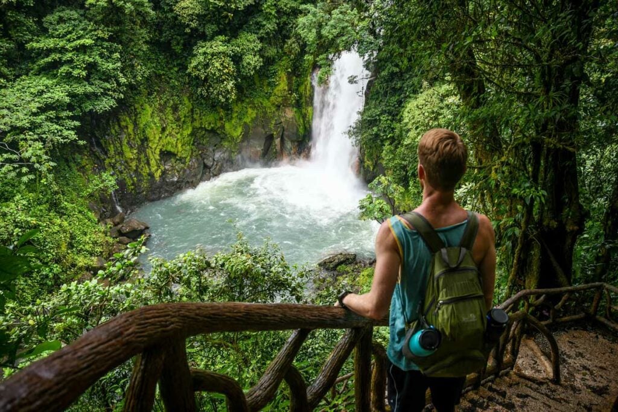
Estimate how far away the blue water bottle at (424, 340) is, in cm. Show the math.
Edges: (407, 342), (440, 341)
True size ~ 11.9 cm
Apparent size = sqrt((440 - 407)**2 + (342 - 341)**2) = 33 px
Focal length ~ 350 px
Distance = focal length * true size / apparent size = 350 * 11.9 / 33 = 126.2 cm
